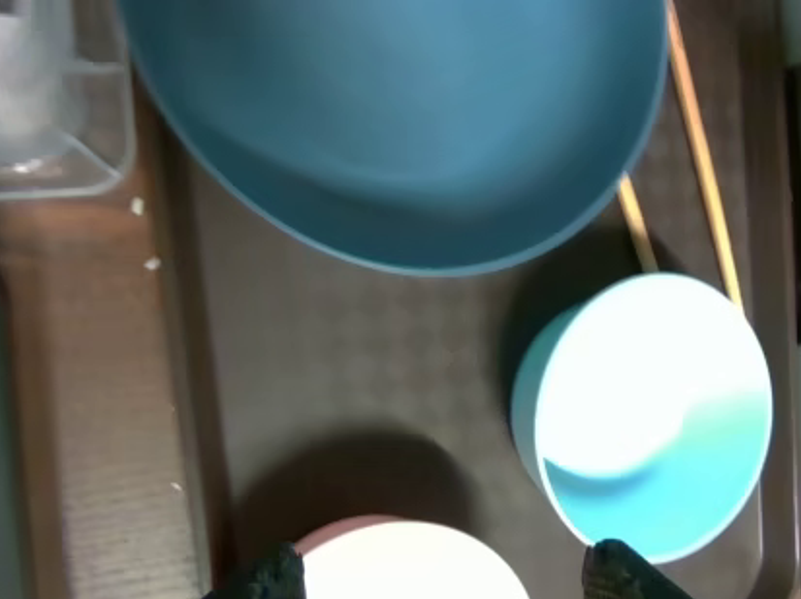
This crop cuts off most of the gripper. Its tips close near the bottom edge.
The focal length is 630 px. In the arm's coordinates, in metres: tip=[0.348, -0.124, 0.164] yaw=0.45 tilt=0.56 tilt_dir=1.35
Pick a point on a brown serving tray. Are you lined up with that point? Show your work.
Brown serving tray: pixel (346, 361)
Going straight down, the gripper lands at: (282, 422)
Gap right in the image ≈ 0.025 m
Gap up in the image ≈ 0.024 m
Image right, in the arm's axes = (cos(yaw), sin(yaw)) = (cos(0.45), sin(0.45)) = (0.900, 0.435)
Image up, in the arm's axes = (-sin(yaw), cos(yaw)) = (-0.435, 0.900)
Move = gap right · image right + gap up · image up = 0.025 · (0.900, 0.435) + 0.024 · (-0.435, 0.900) = (0.012, 0.032) m
New position = tip + move = (0.348, -0.124) + (0.012, 0.032) = (0.360, -0.092) m
Distance to move = √(0.012² + 0.032²) = 0.034 m
Lined up (within 0.02 m)? 0.034 ≥ 0.02, so no
